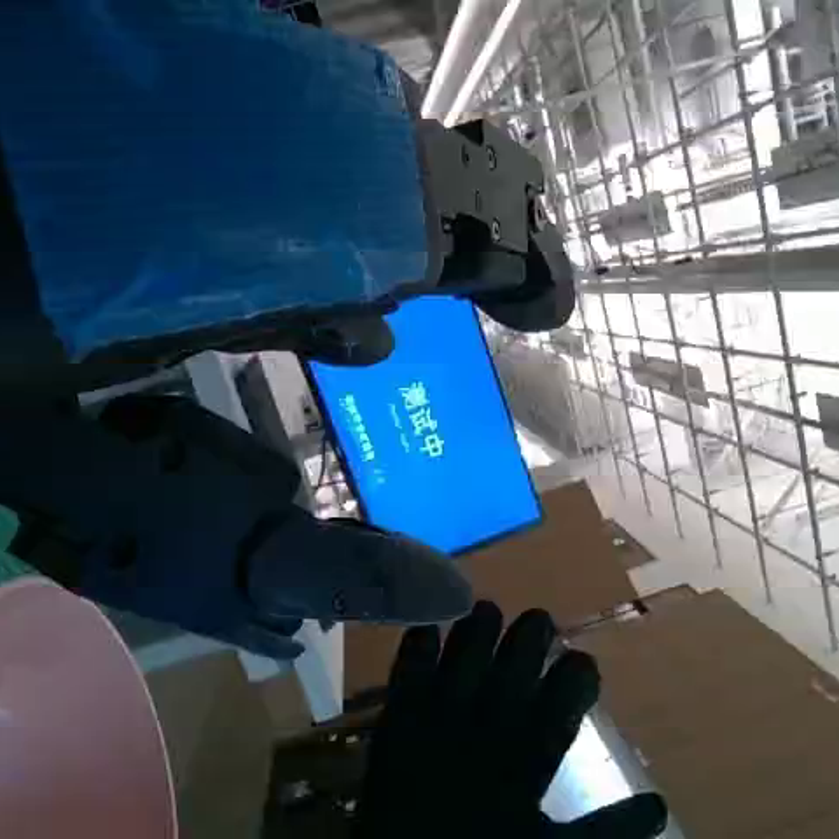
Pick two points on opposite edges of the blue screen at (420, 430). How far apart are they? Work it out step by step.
Actual size ≈ 35.2 cm
Opposite edges: (339, 458), (505, 403)
Apparent size = √((505 − 339)² + (458 − 403)²) = 175 px
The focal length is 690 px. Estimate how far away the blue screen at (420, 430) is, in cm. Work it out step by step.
Distance = focal length × actual size ÷ apparent size = 690 × 35.2 ÷ 175 = 138.8 cm
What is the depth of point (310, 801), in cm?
296.5
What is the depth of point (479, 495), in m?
1.414
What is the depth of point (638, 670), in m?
3.250
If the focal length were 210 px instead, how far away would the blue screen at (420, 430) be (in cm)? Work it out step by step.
Distance = focal length × actual size ÷ apparent size = 210 × 35.2 ÷ 175 = 42.2 cm
